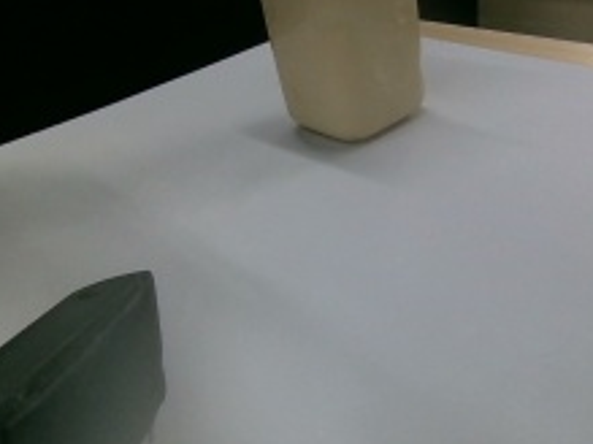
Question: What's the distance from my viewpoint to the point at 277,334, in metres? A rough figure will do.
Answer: I'd estimate 0.27 metres.

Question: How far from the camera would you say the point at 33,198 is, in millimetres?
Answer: Looks like 445 millimetres.

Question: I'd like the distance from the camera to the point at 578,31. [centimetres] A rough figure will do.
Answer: Depth: 142 centimetres.

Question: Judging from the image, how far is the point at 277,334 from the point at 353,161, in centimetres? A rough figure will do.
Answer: About 16 centimetres.

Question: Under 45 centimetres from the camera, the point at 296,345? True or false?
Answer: true

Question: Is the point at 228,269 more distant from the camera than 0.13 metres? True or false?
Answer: true

